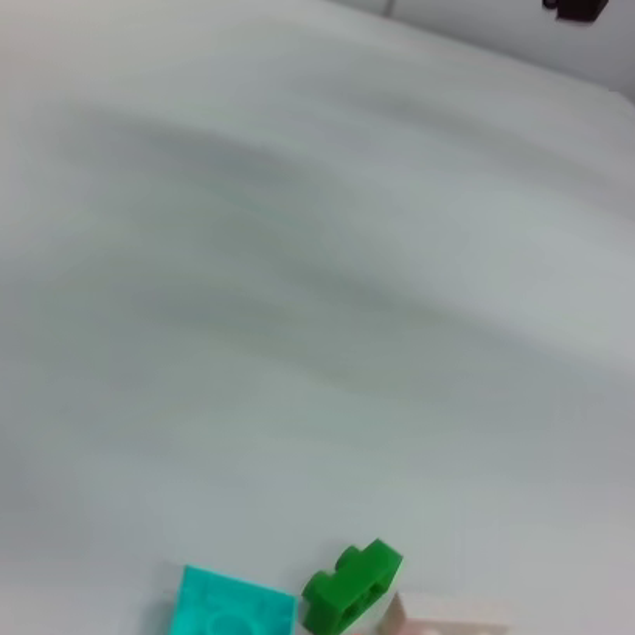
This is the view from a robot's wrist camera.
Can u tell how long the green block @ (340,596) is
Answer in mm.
34mm

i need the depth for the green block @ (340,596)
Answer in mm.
256mm

